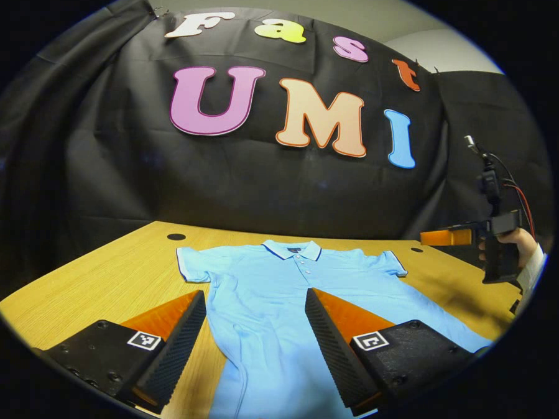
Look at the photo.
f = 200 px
From the lens, the light-blue polo shirt at (271, 292) is about 12 in away.
The range from the camera to the spot at pixel (365, 114) is 24 in.
The z-distance from the camera to the spot at pixel (247, 246) is 19 in.
The range from the camera to the spot at pixel (214, 73) is 20 in.
A straight line from the light-blue polo shirt at (271, 292) to the spot at pixel (254, 189) would be 15 in long.
The distance separating the spot at pixel (240, 353) and the spot at pixel (214, 73) is roughly 32 in.
The estimated depth of the spot at pixel (157, 199) from the camera is 22 in.
